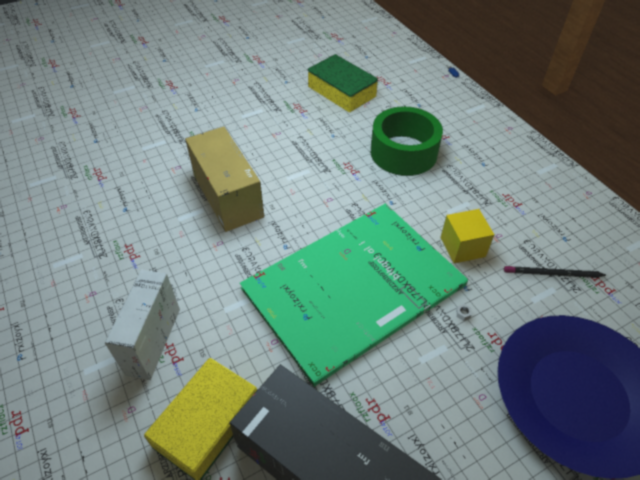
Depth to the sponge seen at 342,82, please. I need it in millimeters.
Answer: The sponge seen at 342,82 sits about 867 millimeters away.
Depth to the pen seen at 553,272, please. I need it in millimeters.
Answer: The pen seen at 553,272 sits about 662 millimeters away.
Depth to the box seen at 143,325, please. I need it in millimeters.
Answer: The box seen at 143,325 sits about 538 millimeters away.
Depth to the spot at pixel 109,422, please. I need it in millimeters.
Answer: The spot at pixel 109,422 sits about 548 millimeters away.
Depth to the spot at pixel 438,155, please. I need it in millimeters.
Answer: The spot at pixel 438,155 sits about 810 millimeters away.
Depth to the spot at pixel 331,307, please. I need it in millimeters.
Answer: The spot at pixel 331,307 sits about 623 millimeters away.
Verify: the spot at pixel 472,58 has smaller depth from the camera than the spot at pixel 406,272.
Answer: Nope.
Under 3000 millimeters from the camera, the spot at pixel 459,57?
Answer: Yep.
